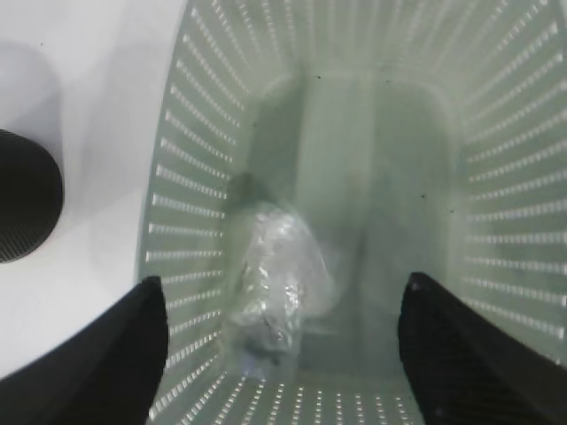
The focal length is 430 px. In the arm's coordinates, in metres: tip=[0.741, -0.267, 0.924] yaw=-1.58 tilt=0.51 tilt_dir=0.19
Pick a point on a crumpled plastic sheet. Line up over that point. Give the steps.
Crumpled plastic sheet: pixel (276, 281)
Spot straight below the gripper: (300, 257)
Gap right in the image ~ -0.013 m
Gap up in the image ~ -0.013 m
Image right, in the arm's axes = (cos(yaw), sin(yaw)) = (cos(-1.58), sin(-1.58)) = (-0.009, -1.000)
Image up, in the arm's axes = (-sin(yaw), cos(yaw)) = (1.000, -0.009)
Move = gap right * image right + gap up * image up = -0.013 * (-0.009, -1.000) + (-0.013) * (1.000, -0.009) = (-0.013, 0.013) m
New position = tip + move = (0.741, -0.267) + (-0.013, 0.013) = (0.728, -0.254) m
Distance to move = sqrt((-0.013)**2 + 0.013**2) = 0.018 m
Lined up already (within 0.02 m)? 0.018 < 0.02, so yes
